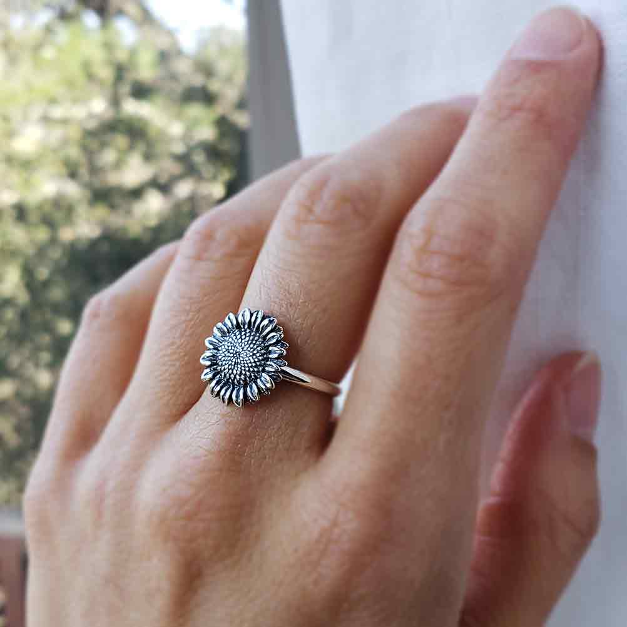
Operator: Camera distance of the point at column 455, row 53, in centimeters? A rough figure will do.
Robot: 17 cm
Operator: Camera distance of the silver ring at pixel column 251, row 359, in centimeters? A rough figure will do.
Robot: 15 cm
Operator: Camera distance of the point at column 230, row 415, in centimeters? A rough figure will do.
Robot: 15 cm
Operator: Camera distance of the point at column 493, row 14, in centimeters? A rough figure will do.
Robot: 16 cm
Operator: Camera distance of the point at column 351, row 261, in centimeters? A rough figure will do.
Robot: 15 cm
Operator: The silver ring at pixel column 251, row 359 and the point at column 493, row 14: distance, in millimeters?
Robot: 64 mm
